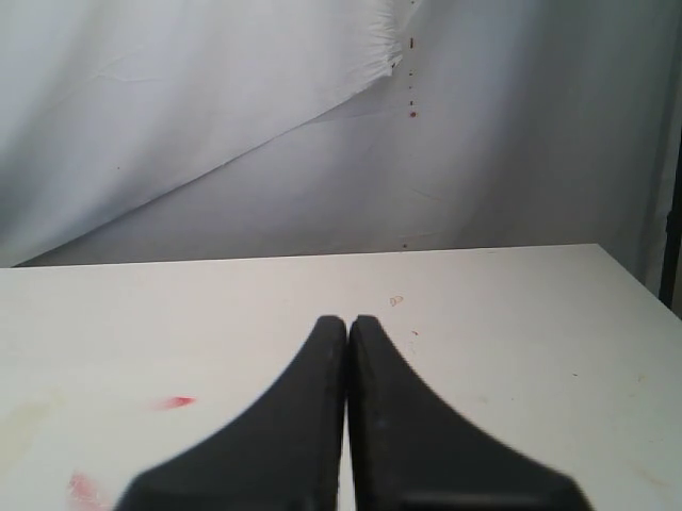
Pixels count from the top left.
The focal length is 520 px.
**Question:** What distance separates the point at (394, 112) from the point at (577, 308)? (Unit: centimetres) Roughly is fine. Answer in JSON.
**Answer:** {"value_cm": 44}

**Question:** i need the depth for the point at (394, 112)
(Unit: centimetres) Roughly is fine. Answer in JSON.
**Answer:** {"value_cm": 87}

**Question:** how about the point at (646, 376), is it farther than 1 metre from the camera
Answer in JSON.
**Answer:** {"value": false}

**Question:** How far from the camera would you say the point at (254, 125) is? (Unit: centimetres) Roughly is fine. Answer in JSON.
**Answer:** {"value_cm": 86}

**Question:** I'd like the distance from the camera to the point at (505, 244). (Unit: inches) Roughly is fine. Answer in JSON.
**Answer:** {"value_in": 38}

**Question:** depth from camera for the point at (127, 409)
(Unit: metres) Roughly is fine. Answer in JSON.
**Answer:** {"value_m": 0.45}

